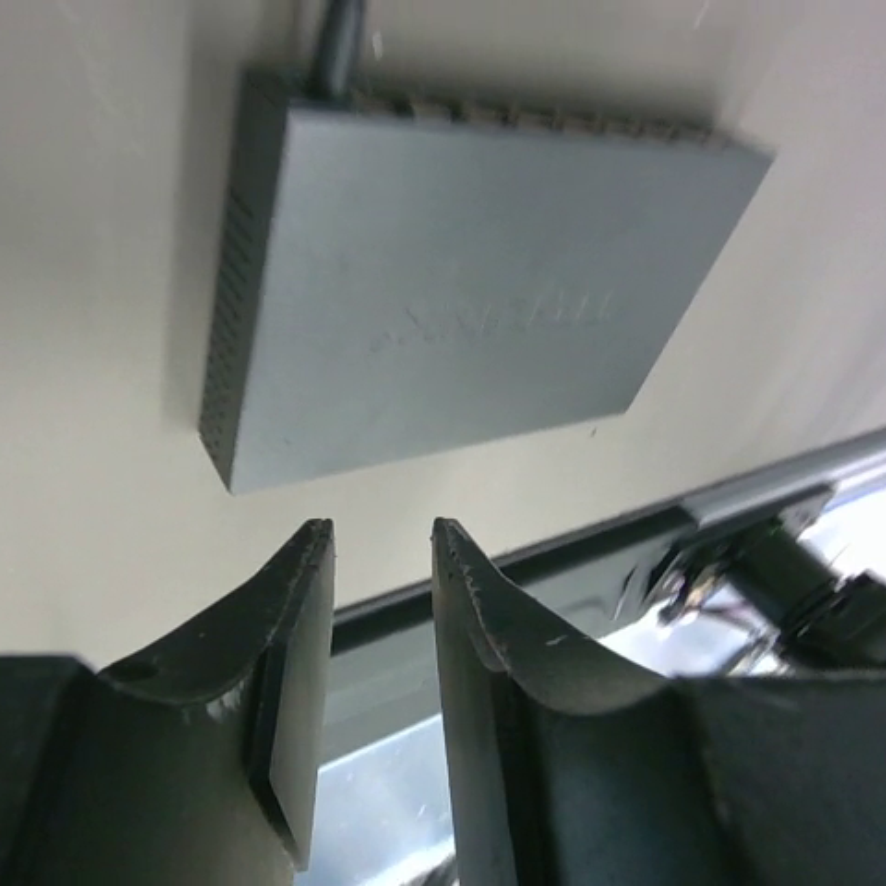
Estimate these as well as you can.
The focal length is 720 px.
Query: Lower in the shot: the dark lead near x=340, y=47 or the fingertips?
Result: the fingertips
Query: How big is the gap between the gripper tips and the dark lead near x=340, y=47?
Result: ~0.096 metres
